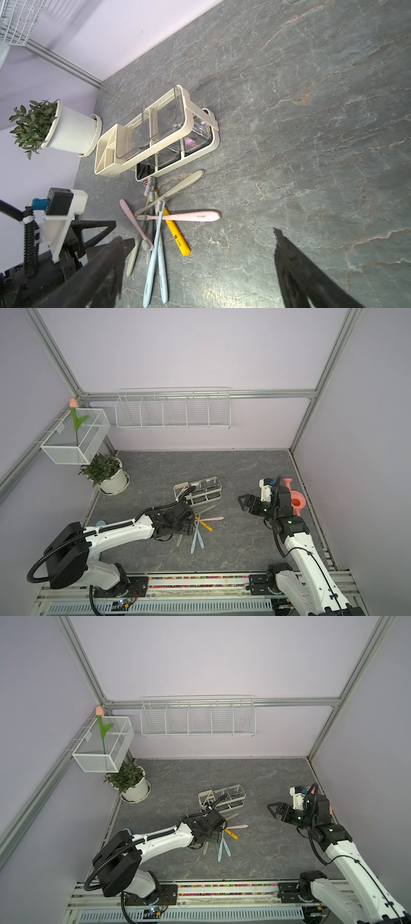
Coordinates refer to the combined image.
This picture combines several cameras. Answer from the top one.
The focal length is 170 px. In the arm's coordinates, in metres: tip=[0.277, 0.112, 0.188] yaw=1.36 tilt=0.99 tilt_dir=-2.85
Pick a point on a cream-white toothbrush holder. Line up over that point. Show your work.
Cream-white toothbrush holder: at (155, 138)
Going straight down, the gripper lands at: (277, 232)
Error right in the image ≈ -0.145 m
Error up in the image ≈ 0.128 m
Image right, in the arm's axes = (cos(yaw), sin(yaw)) = (cos(1.36), sin(1.36)) = (0.209, 0.978)
Image up, in the arm's axes = (-sin(yaw), cos(yaw)) = (-0.978, 0.209)
Move = error right × image right + error up × image up = -0.145 × (0.209, 0.978) + 0.128 × (-0.978, 0.209) = (-0.155, -0.115) m
Target = tip + move = (0.277, 0.112) + (-0.155, -0.115) = (0.122, -0.003) m
Length of the move = √((-0.155)² + (-0.115)²) = 0.193 m
Lined up before moving (within 0.02 m)? 0.193 ≥ 0.02, so no
